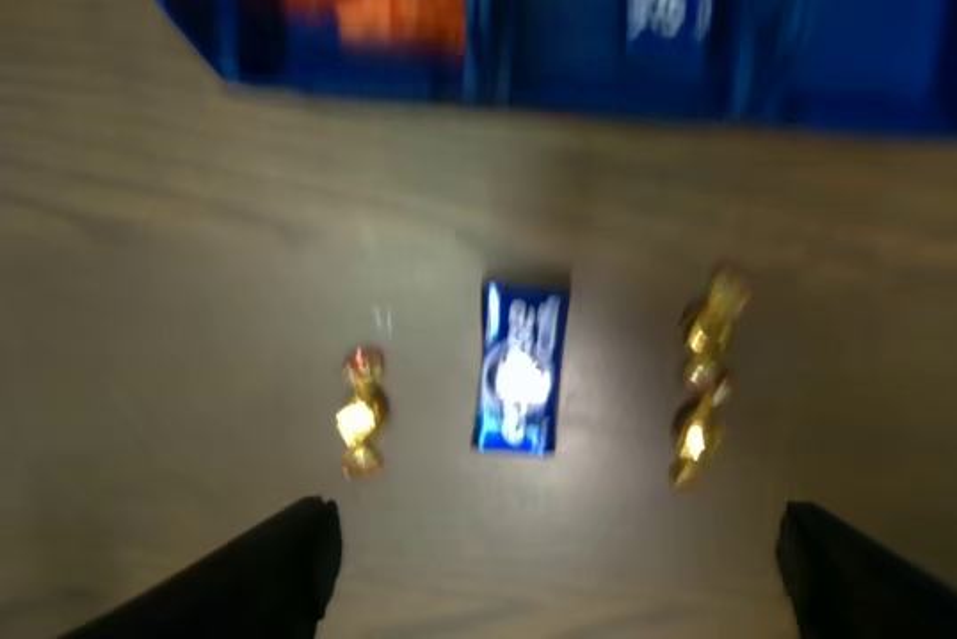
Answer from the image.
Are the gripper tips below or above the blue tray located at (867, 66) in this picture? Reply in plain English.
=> The gripper tips appear below the blue tray located at (867, 66) in the picture.
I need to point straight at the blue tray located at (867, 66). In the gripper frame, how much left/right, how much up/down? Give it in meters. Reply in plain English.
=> Move 0.130 m right and 0.053 m up.
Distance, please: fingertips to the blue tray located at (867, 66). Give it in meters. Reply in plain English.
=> Approximately 0.252 m.
